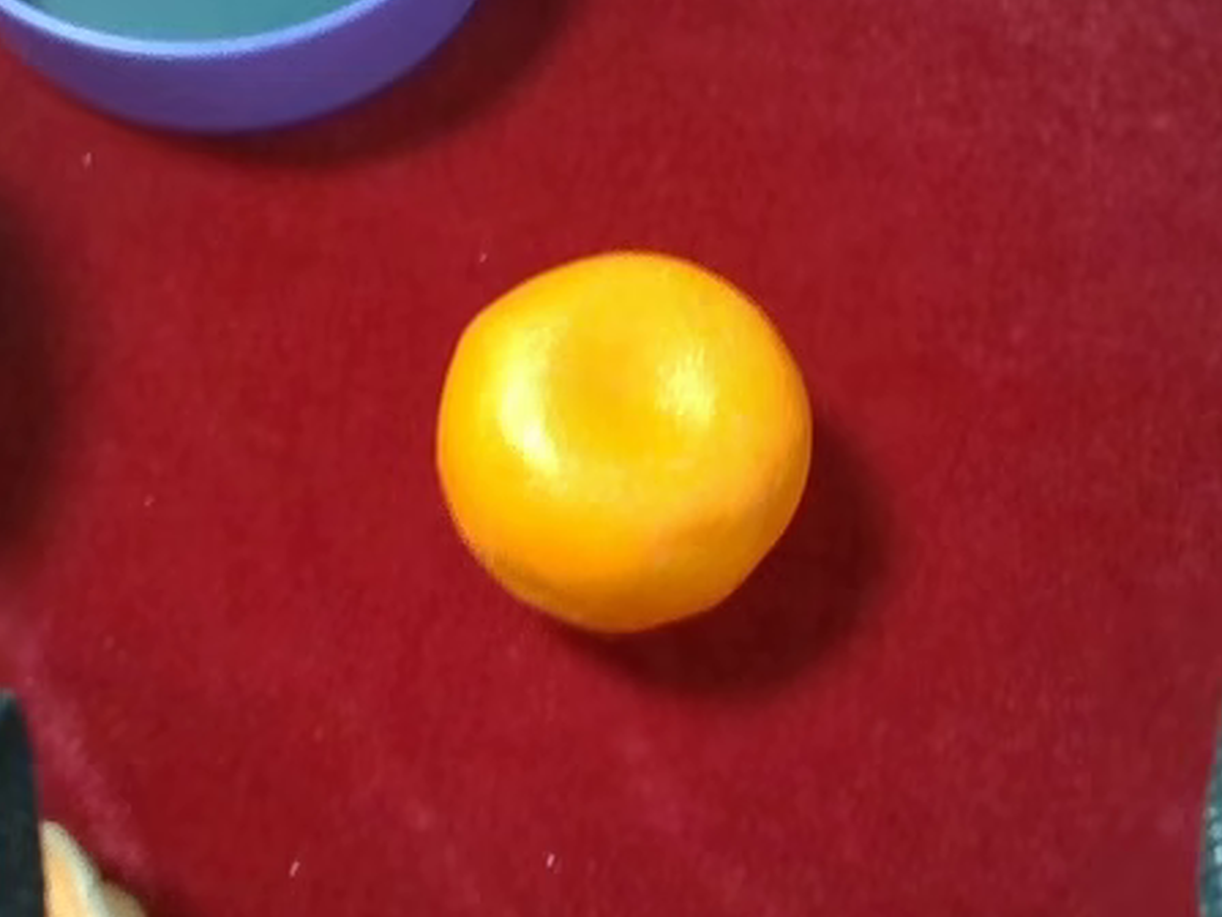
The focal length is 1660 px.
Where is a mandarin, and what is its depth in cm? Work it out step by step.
Location: (628, 438)
Edge pixels: (445, 502), (802, 383)
Size in the image = sqrt((802 - 445)^2 + (502 - 383)^2) = 376 px
Real size: about 7.3 cm
Distance from the camera = focal length * real size / size in the image = 1660 * 7.3 / 376 = 32.2 cm
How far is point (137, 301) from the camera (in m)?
0.38
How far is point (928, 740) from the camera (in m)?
0.34
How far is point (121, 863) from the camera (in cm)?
32.8
